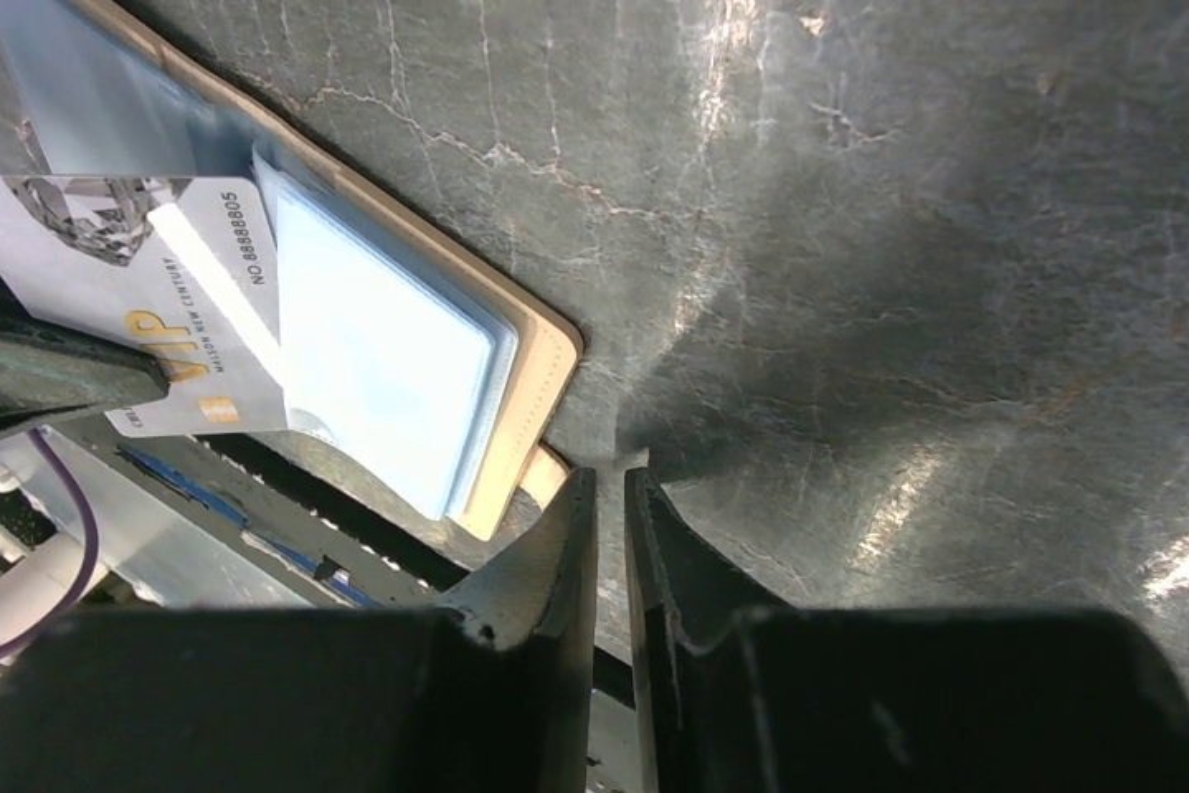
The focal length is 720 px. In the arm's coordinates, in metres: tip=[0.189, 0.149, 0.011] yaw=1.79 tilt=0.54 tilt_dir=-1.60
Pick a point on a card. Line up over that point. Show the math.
Card: pixel (132, 260)
Where the gripper would land: (625, 463)
Gap right in the image: about -0.100 m
Gap up in the image: about 0.037 m
Image right, in the arm's axes = (cos(yaw), sin(yaw)) = (cos(1.79), sin(1.79)) = (-0.217, 0.976)
Image up, in the arm's axes = (-sin(yaw), cos(yaw)) = (-0.976, -0.217)
Move = gap right * image right + gap up * image up = -0.100 * (-0.217, 0.976) + 0.037 * (-0.976, -0.217) = (-0.014, -0.106) m
Goal = tip + move = (0.189, 0.149) + (-0.014, -0.106) = (0.175, 0.043) m
Distance to move = sqrt((-0.014)^2 + (-0.106)^2) = 0.107 m
Lined up before the move (within 0.02 m)? 0.107 >= 0.02, so no
